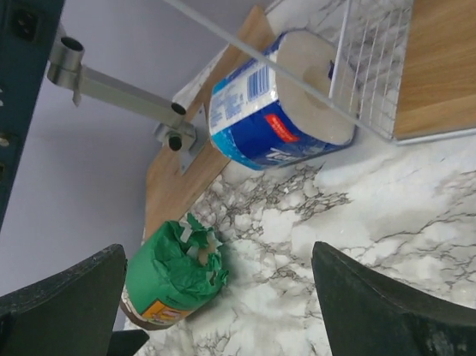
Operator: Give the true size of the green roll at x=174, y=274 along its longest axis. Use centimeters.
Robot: Roughly 15.7 centimeters at its longest.
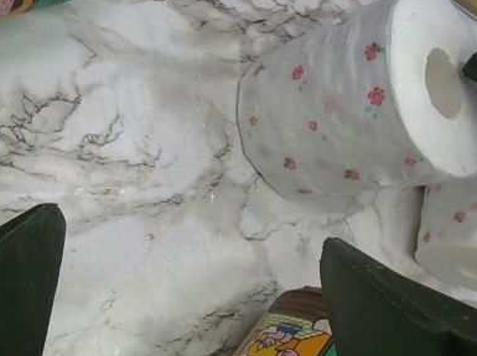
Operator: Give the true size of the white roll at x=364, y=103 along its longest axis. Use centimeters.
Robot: Roughly 13.3 centimeters at its longest.
